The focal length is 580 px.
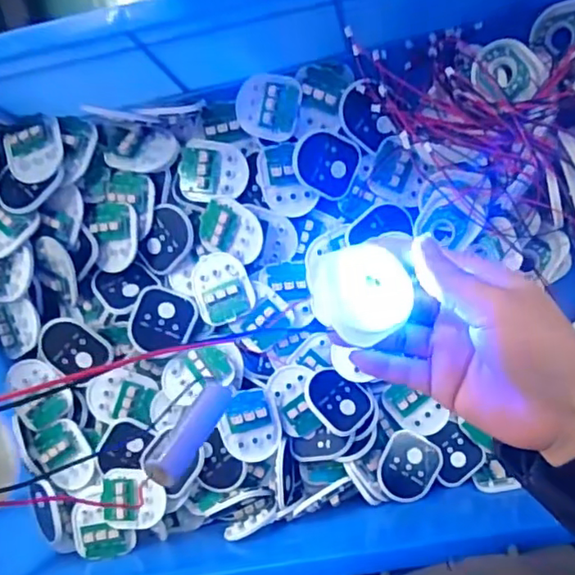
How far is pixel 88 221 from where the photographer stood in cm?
53.4

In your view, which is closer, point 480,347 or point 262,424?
point 480,347

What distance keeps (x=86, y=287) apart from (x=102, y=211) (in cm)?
6.7

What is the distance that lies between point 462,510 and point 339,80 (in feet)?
1.23

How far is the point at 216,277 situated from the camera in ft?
1.67

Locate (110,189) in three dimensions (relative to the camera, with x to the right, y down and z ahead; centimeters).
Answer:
(-14.9, -7.8, 53.9)

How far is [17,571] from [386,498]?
308 millimetres

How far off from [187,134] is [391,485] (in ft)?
1.14

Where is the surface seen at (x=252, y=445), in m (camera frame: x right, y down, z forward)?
(-0.027, 0.133, 0.473)

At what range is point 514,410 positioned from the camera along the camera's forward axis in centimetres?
26.5

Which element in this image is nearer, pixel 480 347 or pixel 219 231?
pixel 480 347

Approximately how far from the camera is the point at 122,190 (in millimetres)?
536

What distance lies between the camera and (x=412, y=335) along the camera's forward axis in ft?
0.99

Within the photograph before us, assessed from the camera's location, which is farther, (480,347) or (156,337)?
(156,337)

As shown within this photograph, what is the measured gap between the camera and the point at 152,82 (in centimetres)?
53.4

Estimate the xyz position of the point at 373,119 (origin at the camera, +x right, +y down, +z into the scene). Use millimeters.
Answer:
(74, -133, 501)

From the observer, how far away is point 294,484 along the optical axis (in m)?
0.50

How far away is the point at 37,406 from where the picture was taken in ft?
1.68

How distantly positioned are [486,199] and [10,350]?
421 mm

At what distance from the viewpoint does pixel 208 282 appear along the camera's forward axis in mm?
510

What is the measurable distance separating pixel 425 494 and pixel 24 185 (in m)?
0.42
